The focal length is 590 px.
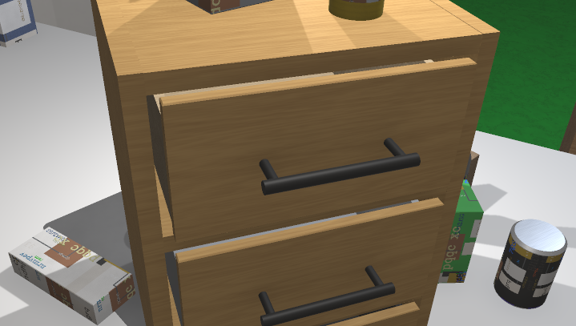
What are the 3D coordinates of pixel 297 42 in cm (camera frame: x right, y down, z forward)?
(0.7, -9.1, 44.6)

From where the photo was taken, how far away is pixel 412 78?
457 mm

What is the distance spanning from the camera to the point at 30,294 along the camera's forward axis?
0.824 m

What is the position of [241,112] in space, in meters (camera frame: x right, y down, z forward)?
(-0.033, -0.036, 0.422)

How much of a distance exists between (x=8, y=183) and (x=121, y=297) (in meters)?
0.375

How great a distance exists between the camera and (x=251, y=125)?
16.95 inches

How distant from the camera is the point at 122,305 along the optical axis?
0.811 meters

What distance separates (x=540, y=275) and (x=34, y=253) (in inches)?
27.40

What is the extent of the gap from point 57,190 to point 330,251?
0.652m

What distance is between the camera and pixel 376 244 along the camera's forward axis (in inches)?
21.68

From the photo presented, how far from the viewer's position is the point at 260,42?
0.443 meters

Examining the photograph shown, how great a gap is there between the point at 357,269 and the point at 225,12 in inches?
10.42

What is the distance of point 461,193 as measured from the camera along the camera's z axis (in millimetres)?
821

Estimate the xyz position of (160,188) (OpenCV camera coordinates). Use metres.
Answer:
(-0.113, 0.023, 0.528)

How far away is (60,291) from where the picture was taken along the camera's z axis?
2.609ft

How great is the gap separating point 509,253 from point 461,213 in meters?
0.091

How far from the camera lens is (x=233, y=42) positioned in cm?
44.0
